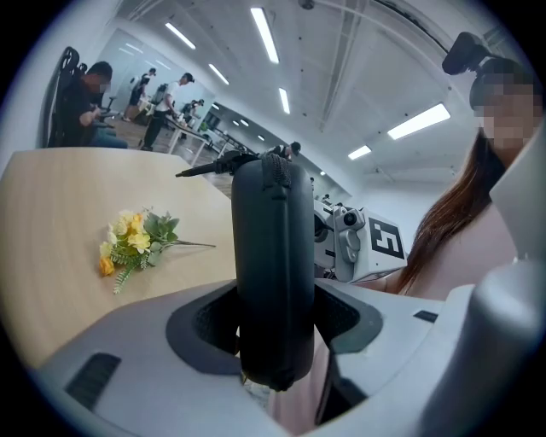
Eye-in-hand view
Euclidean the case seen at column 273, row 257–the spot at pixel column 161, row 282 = 0.315 m
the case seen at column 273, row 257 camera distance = 0.076 m
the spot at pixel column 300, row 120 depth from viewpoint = 4.059 m
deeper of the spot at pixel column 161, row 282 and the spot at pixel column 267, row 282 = The spot at pixel column 161, row 282
